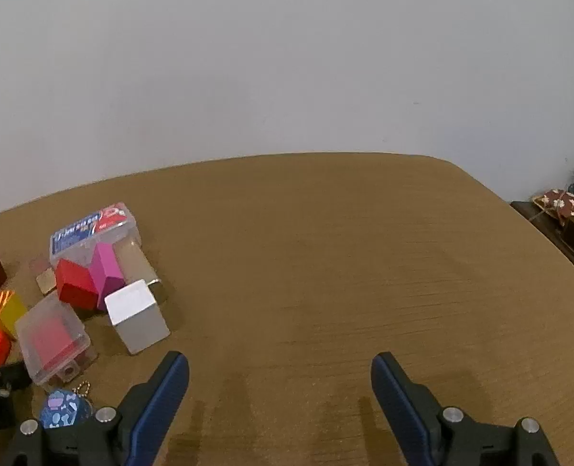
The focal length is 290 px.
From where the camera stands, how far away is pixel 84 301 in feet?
0.575

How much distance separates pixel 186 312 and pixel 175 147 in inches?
14.02

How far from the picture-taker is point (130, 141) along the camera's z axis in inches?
17.18

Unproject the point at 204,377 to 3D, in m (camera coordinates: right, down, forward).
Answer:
(-0.047, 0.081, 0.146)

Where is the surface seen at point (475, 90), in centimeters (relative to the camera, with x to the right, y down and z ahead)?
(36.4, -29.4, 43.8)

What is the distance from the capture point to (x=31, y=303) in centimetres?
18.9

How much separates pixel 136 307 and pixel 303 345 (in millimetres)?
103

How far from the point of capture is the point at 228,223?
0.918 ft

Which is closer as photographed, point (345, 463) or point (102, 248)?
point (345, 463)

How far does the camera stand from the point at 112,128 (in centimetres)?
41.7

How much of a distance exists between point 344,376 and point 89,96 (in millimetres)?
535

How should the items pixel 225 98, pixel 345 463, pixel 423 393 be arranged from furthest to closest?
pixel 225 98 > pixel 345 463 > pixel 423 393

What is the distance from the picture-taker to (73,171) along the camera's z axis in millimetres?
438

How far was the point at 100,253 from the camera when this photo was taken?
19.9 centimetres

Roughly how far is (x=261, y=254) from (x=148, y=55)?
378 mm

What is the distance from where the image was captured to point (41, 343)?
0.137m

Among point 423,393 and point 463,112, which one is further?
point 463,112

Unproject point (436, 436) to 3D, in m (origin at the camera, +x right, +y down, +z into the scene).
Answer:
(0.041, 0.053, 0.057)

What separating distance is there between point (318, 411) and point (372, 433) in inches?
1.22

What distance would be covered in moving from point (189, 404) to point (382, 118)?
49.8cm

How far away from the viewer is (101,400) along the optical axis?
127 mm

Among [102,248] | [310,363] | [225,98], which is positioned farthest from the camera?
[225,98]
